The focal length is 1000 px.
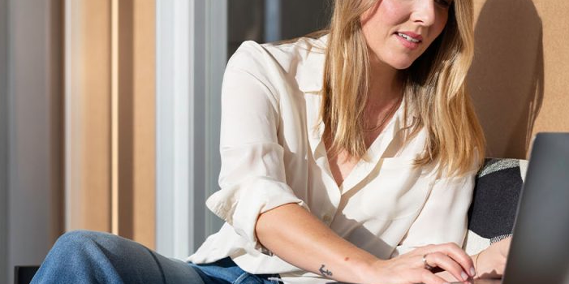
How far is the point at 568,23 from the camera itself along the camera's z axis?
1.85 metres

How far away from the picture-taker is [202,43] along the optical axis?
129 inches

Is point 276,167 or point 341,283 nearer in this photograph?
point 341,283

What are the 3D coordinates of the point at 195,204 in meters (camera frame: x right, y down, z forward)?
(-0.29, 0.21, 3.29)

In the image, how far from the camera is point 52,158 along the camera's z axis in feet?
15.4

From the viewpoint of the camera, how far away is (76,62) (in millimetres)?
4425

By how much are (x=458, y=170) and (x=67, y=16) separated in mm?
3024

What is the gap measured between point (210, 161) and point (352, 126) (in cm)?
144

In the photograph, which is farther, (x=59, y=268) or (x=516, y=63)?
(x=516, y=63)

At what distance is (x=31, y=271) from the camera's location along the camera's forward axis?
2036 millimetres

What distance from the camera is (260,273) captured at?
6.33ft

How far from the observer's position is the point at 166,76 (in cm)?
345

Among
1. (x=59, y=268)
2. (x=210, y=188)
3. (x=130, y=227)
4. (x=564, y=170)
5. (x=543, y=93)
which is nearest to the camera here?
(x=564, y=170)

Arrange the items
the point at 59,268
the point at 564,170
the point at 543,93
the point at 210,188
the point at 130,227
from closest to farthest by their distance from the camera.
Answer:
the point at 564,170 < the point at 59,268 < the point at 543,93 < the point at 210,188 < the point at 130,227

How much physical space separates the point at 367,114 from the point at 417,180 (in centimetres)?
18

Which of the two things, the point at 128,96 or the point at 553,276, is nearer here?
the point at 553,276

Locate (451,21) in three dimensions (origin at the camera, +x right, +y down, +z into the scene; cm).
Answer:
(33, -23, 192)

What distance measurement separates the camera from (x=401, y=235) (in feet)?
6.22

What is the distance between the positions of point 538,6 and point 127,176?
228 centimetres

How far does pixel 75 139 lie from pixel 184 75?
1319 mm

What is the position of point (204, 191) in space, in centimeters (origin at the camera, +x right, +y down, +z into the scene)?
(-26, 16, 328)

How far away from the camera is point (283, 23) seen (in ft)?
11.2

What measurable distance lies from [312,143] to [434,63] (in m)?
0.29
